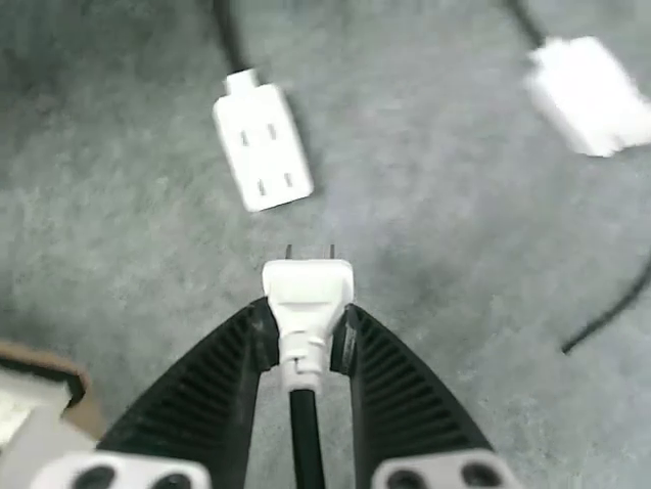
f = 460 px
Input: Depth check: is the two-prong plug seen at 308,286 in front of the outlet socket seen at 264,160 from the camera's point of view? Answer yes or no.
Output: Yes.
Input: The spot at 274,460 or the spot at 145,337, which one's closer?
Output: The spot at 145,337.
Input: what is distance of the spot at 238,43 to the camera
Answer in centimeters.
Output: 20.5 centimetres.
